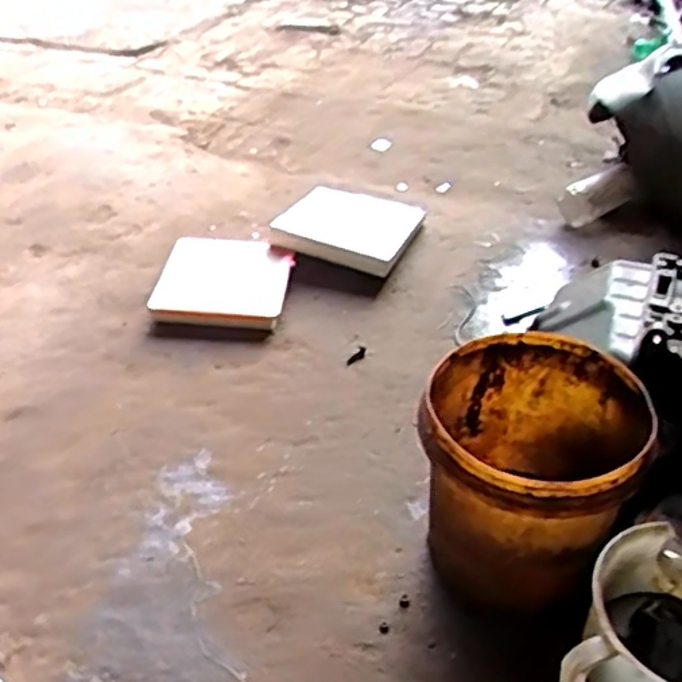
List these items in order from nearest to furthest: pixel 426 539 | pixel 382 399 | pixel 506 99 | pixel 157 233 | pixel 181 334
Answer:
1. pixel 426 539
2. pixel 382 399
3. pixel 181 334
4. pixel 157 233
5. pixel 506 99

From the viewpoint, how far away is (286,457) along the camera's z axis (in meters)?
1.255

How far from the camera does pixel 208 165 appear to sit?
2.069 m

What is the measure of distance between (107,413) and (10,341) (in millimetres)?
300

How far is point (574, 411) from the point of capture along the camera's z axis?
1.084 meters

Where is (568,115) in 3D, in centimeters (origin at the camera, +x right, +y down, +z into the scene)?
(67.4, -67.0, 240.5)

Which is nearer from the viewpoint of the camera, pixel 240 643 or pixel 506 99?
pixel 240 643

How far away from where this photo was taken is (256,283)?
1565 mm

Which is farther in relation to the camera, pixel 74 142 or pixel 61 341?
pixel 74 142

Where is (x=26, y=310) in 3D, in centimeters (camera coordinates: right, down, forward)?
(-59.9, -5.8, 153.5)

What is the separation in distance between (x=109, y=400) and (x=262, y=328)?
1.016 ft

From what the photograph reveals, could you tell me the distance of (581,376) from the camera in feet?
3.438

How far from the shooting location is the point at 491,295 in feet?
5.161

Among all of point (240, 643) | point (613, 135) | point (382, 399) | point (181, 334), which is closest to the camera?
point (240, 643)

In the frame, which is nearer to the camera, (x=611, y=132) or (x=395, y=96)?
(x=611, y=132)

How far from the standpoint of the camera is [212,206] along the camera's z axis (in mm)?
1806

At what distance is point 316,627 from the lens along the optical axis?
1.013m

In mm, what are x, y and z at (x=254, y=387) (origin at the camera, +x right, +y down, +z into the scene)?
(-150, 80, 1393)

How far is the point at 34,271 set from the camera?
161.2 centimetres

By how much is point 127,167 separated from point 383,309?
0.831 m

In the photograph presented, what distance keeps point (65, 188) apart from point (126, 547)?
3.840 ft

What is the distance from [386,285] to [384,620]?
78.8 cm

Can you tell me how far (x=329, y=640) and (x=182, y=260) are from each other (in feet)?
2.934
